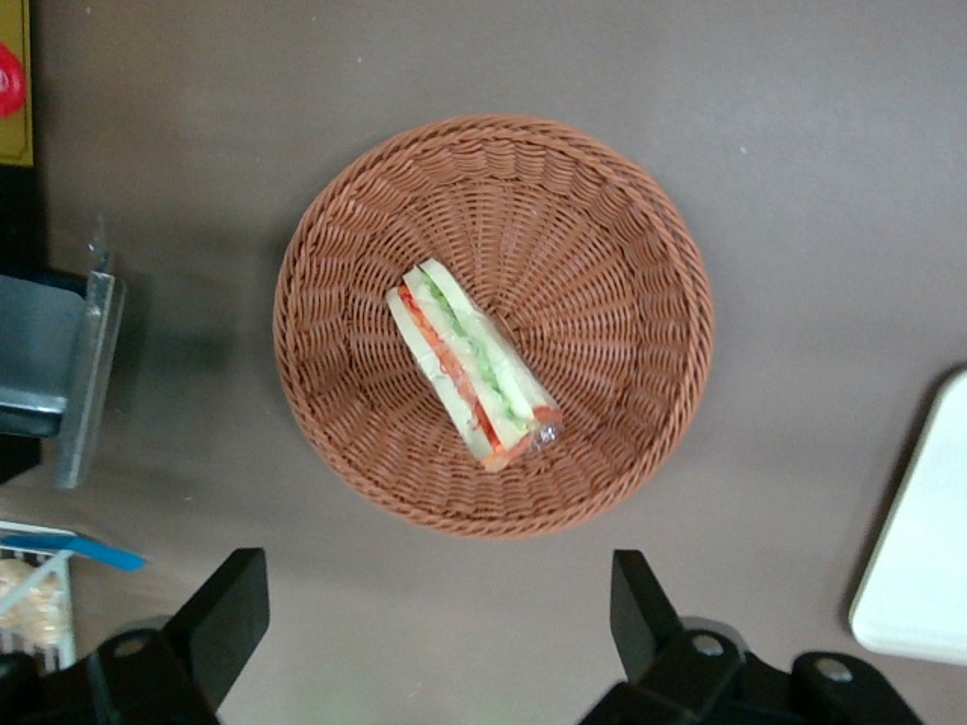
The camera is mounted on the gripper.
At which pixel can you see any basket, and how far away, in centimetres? (635, 227), 38 centimeters
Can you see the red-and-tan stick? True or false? False
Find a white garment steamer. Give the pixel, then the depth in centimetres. Not in view
